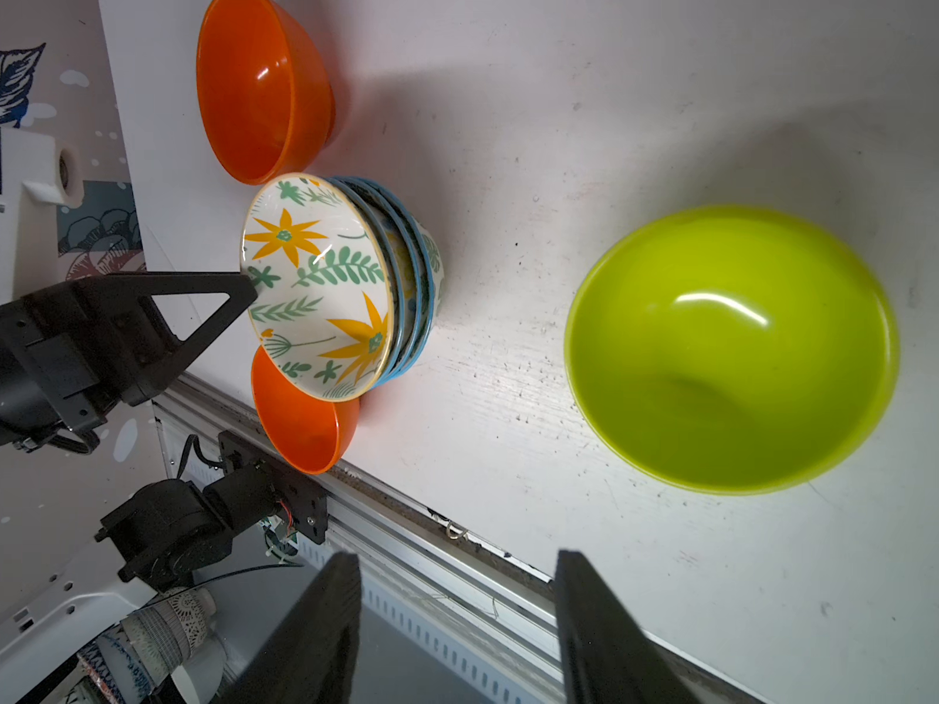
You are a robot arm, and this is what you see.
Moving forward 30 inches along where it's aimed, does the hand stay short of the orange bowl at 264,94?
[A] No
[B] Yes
A
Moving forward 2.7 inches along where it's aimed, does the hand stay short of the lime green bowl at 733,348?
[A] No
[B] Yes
B
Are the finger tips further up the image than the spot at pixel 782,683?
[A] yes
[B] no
A
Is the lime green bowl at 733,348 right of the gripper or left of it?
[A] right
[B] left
A
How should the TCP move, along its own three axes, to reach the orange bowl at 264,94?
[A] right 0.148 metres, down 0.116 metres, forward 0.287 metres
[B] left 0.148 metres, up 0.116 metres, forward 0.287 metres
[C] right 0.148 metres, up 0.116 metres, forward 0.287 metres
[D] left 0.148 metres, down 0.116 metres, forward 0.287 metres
B
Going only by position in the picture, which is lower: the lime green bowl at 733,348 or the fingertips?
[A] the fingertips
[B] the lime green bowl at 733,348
A
